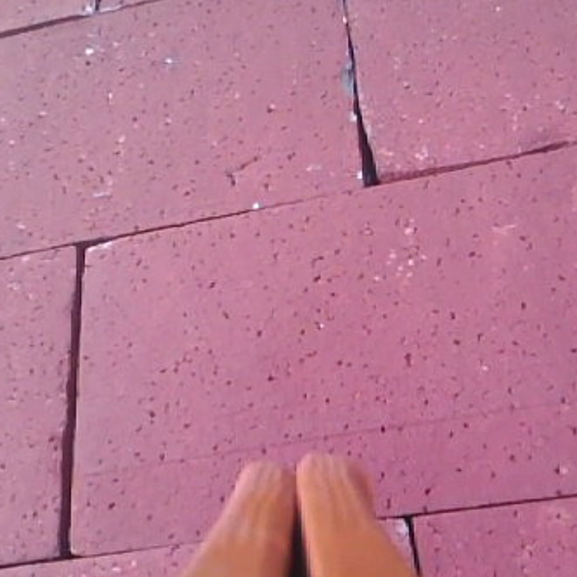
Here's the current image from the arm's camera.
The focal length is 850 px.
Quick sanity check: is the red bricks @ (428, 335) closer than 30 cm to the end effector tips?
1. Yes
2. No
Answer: 1
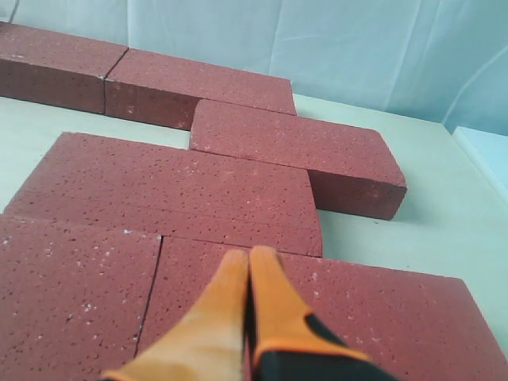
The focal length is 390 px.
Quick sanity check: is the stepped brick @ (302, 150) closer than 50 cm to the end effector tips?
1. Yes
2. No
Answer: 1
